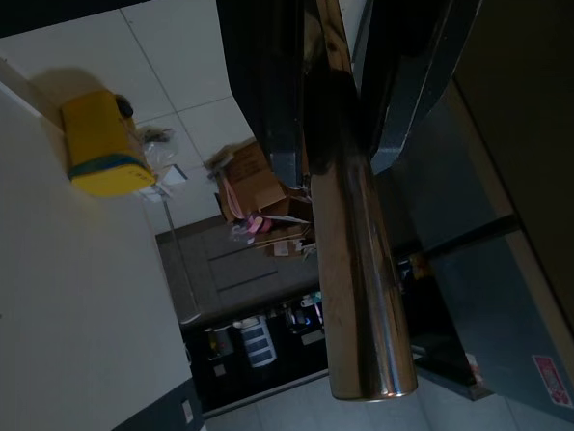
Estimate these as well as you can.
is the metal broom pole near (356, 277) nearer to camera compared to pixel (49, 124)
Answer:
yes
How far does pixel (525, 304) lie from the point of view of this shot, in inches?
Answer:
35.7 in
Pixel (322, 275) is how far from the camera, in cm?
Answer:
8.3 cm
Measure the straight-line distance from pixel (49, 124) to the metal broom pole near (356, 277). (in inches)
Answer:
51.1 in
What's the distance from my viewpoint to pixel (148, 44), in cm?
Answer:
109.4 cm
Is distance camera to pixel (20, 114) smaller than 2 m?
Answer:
yes
